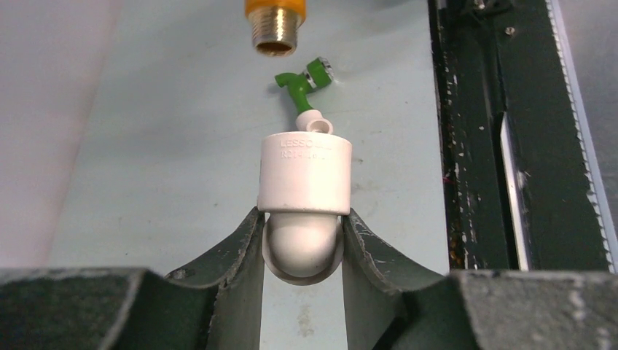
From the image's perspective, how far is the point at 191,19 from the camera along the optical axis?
0.645 meters

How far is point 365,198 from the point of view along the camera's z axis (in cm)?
39.0

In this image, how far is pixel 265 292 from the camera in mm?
403

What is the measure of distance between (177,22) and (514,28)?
2.035ft

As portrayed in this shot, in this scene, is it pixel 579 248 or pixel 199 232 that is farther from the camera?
pixel 199 232

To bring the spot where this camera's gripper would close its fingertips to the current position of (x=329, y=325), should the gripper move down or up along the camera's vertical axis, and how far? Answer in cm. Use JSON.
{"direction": "down", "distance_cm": 15.5}

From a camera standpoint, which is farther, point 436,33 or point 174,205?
point 174,205

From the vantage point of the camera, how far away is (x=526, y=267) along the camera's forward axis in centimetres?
30.4

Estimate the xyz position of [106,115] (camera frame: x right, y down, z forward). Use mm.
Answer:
(-434, -128, 659)

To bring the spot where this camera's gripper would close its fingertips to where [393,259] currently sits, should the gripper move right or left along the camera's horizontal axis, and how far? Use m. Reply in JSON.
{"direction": "right", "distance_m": 0.025}

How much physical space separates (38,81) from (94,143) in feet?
0.505

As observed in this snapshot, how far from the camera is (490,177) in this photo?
0.341 m

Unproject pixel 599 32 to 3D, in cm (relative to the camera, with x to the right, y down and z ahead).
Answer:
(31.7, -15.8, 34.3)

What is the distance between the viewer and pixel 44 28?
0.636 meters

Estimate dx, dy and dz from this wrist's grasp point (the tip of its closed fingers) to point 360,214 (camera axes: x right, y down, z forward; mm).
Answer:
(63, 29, 237)

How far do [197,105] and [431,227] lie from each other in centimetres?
43.7

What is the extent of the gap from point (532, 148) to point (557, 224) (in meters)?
0.082

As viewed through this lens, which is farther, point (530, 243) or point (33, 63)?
point (33, 63)

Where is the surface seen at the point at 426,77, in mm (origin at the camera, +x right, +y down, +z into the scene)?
(151, -128, 407)

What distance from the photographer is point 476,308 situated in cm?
3.5

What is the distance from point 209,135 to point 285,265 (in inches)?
17.68

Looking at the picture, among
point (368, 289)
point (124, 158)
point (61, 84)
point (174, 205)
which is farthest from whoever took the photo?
point (61, 84)

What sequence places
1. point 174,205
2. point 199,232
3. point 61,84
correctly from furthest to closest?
point 61,84 → point 174,205 → point 199,232

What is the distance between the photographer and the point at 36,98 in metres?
0.613

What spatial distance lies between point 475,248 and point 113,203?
1.925 ft

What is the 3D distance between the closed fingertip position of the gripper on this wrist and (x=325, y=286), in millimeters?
255

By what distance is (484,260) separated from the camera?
0.320 meters
